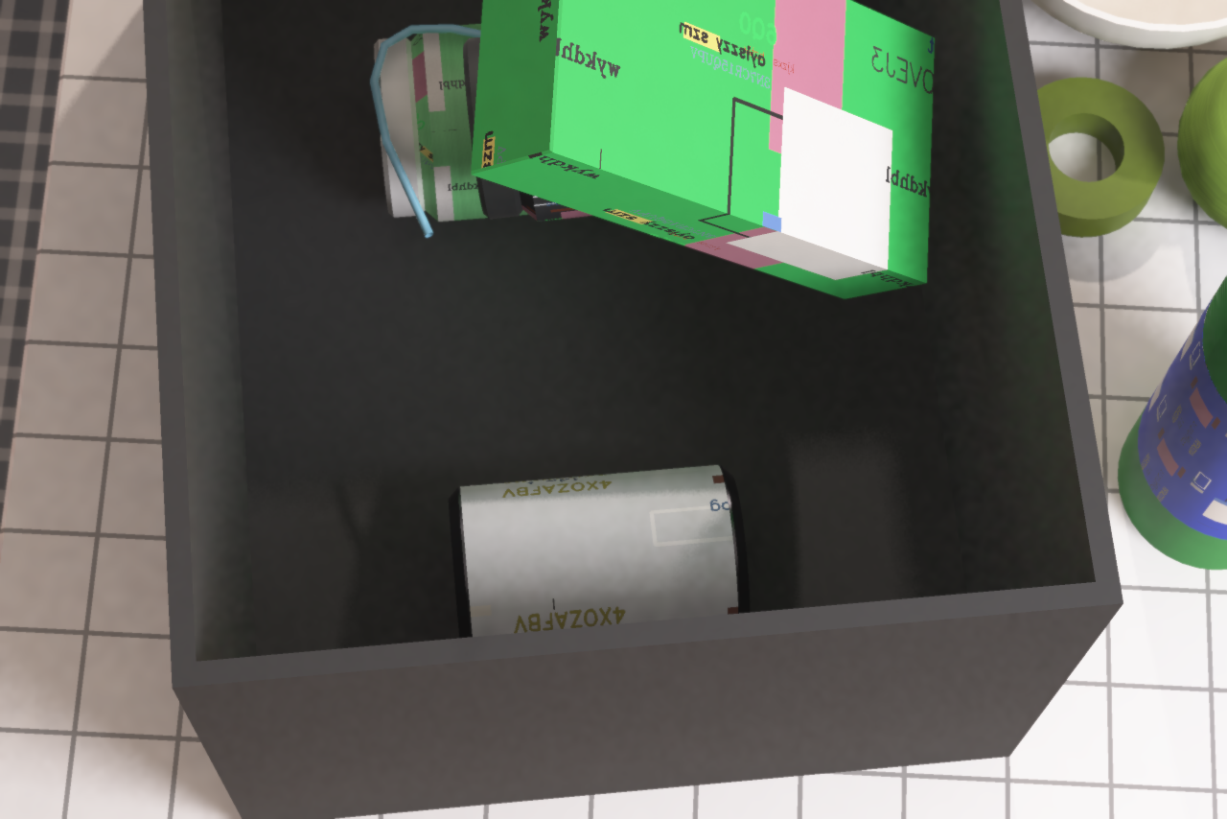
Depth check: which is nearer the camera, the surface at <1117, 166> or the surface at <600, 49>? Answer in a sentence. The surface at <1117, 166> and the surface at <600, 49> differ in depth, and the closer of them is the surface at <600, 49>.
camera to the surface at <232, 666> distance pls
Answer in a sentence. The range from the camera to the surface at <232, 666> is 32.7 inches.
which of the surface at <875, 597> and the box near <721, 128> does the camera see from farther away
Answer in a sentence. Depth comparison of the surface at <875, 597> and the box near <721, 128>: the farther is the surface at <875, 597>.
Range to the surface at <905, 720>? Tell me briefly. The scene depth at the surface at <905, 720> is 38.3 inches.
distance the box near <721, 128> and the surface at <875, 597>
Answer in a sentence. The distance separating the box near <721, 128> and the surface at <875, 597> is roughly 10.4 inches.
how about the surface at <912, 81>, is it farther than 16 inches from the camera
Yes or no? Yes.
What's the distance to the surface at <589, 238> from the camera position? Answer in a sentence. The range from the camera to the surface at <589, 238> is 44.1 inches.
